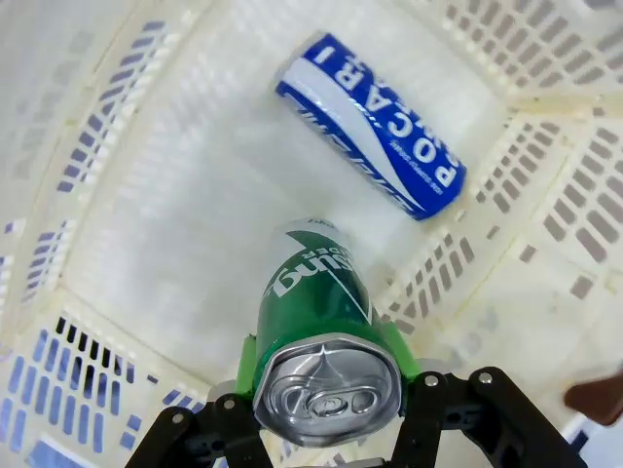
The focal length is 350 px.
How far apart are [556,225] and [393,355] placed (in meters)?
0.122

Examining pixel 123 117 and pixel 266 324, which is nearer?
pixel 266 324

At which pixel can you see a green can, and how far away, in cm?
(316,312), 11.8 cm

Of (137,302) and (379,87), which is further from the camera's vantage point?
(137,302)

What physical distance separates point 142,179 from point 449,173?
21.6cm

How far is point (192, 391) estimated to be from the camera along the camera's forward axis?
0.282m

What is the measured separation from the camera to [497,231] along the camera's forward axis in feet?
0.661

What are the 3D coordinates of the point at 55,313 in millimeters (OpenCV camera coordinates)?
(-216, 50, 231)

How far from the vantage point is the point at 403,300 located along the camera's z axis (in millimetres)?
257

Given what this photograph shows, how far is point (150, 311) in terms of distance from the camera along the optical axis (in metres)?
0.271

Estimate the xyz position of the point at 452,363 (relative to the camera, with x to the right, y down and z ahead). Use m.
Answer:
(0.074, 0.061, 0.179)

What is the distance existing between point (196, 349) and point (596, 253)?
0.296 metres

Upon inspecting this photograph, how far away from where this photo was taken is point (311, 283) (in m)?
0.138

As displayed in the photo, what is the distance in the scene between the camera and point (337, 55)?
0.182 m

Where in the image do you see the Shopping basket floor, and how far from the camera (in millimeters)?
(165, 215), 248 millimeters

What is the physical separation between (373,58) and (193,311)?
0.797 feet

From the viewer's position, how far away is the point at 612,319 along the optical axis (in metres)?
0.103

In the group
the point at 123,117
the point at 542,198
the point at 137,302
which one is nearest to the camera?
the point at 542,198

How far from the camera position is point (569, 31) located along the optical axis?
0.120 metres
